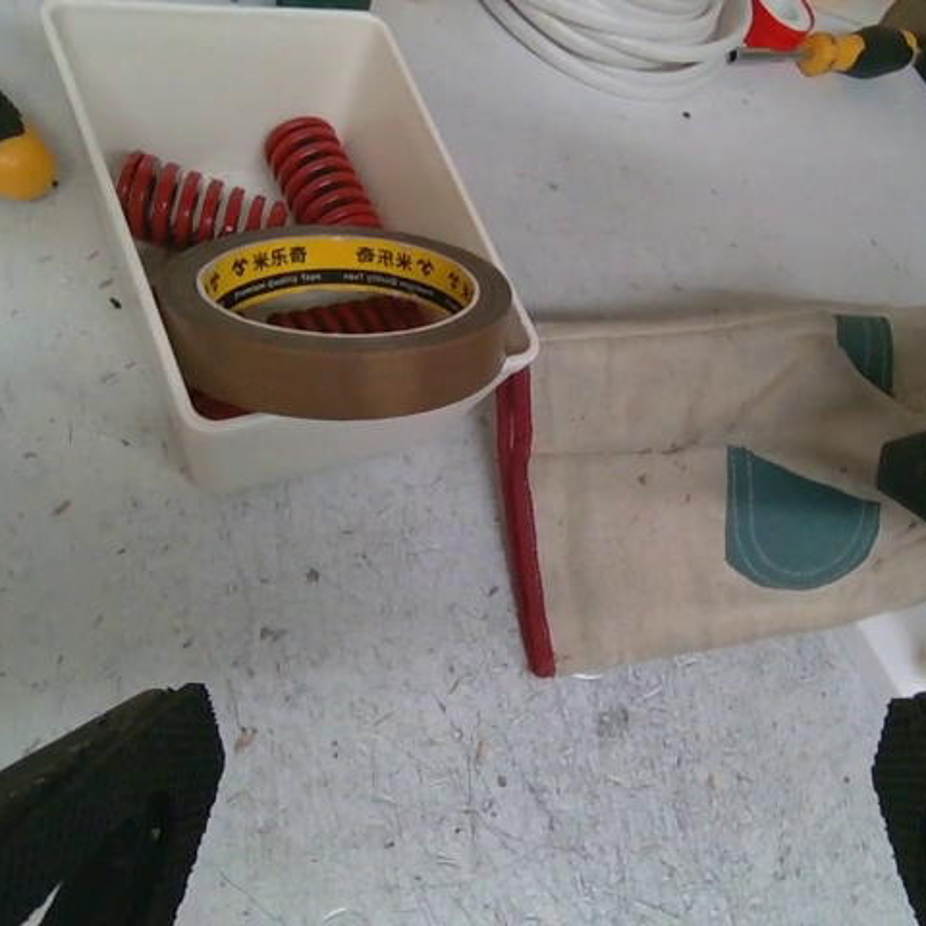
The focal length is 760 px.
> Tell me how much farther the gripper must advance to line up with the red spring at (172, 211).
19.7 cm
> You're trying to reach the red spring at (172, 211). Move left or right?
left
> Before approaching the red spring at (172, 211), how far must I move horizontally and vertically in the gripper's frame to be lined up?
left: 13.3 cm, up: 4.2 cm
